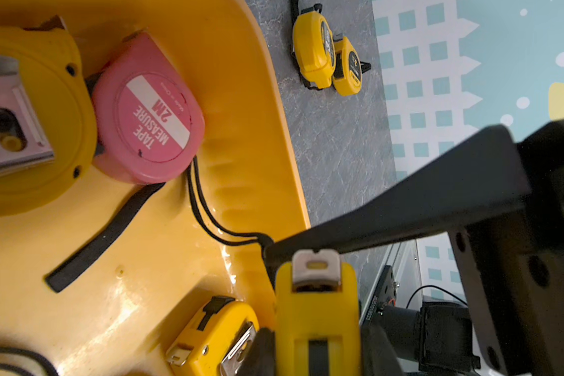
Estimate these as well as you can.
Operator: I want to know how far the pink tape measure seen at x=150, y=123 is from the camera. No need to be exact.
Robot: 0.16 metres
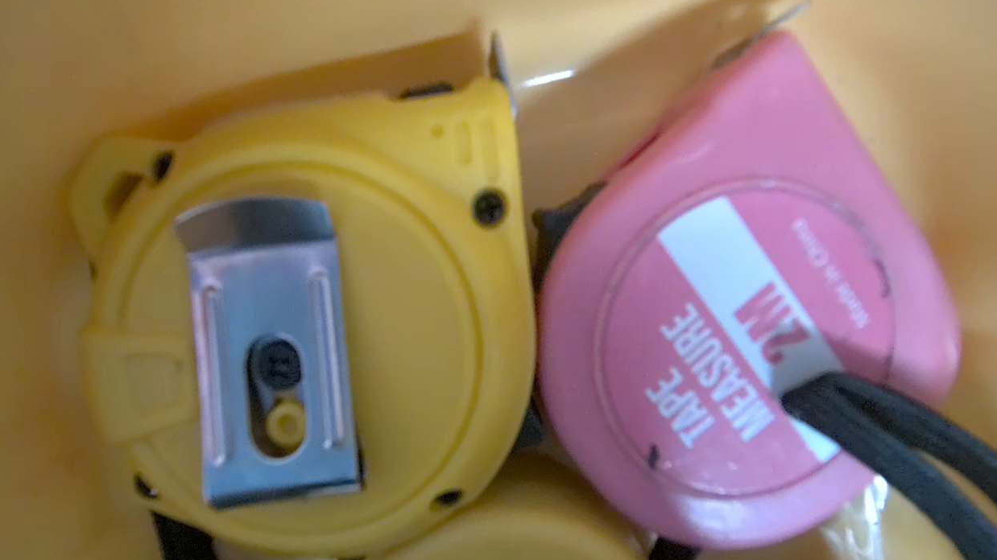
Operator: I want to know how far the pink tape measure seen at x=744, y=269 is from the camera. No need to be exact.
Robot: 0.07 metres
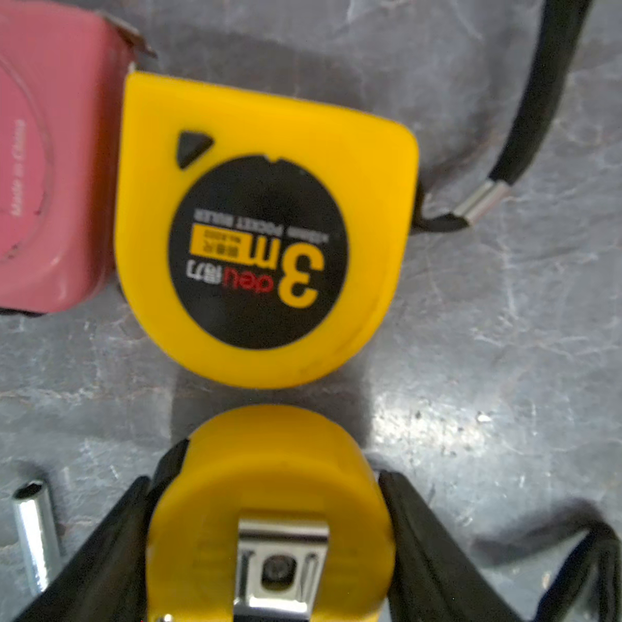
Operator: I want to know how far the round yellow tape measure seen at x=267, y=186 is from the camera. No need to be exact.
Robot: 0.06 metres
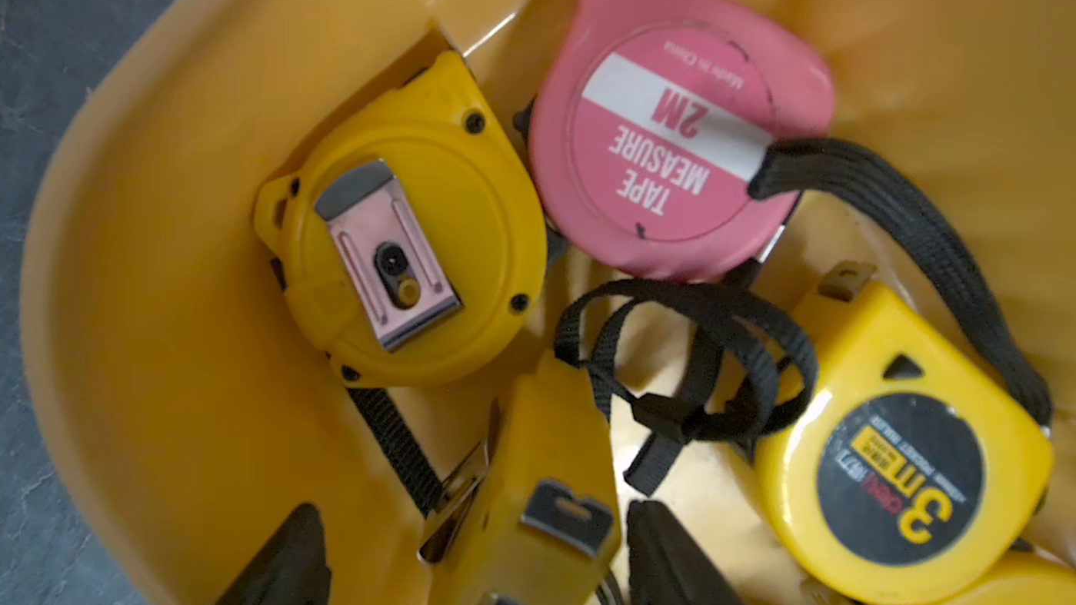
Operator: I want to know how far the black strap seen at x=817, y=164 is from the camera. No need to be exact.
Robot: 0.10 metres
